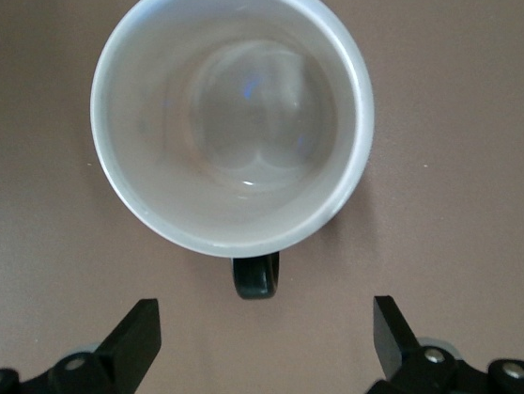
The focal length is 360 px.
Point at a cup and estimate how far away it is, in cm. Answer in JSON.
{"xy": [231, 95], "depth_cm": 20.4}
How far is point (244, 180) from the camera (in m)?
0.209
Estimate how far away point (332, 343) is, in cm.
22.5
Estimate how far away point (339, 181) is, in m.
0.125
